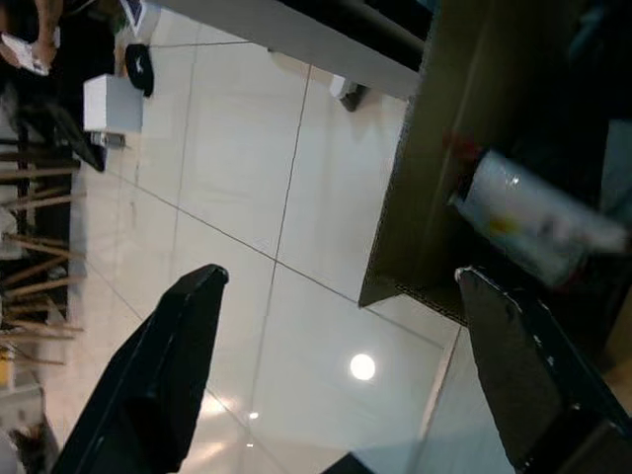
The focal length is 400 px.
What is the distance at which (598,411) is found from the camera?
6.3 cm

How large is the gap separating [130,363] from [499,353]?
0.074m

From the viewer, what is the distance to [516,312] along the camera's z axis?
8.0 cm

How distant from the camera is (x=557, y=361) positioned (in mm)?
71

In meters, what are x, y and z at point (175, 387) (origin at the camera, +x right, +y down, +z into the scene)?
(-0.026, 0.027, 0.072)

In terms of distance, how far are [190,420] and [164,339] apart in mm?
19

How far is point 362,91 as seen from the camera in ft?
2.682

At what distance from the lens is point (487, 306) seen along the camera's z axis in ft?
0.303

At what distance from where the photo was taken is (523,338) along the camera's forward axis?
0.254 ft

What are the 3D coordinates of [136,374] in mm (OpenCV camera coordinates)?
(-31, 23, 68)

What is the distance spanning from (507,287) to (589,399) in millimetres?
27

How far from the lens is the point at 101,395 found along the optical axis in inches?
2.58

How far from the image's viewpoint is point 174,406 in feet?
0.234

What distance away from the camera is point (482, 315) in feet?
0.311

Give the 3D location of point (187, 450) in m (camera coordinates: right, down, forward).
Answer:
(-0.026, 0.042, 0.078)

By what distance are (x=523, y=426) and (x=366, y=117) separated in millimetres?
789

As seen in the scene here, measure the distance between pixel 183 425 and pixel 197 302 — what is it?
2.4cm
